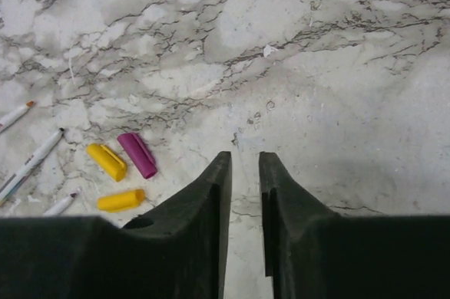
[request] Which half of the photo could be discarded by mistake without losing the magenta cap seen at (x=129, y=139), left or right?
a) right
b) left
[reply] a)
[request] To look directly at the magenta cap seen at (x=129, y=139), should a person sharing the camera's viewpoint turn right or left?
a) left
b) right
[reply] a)
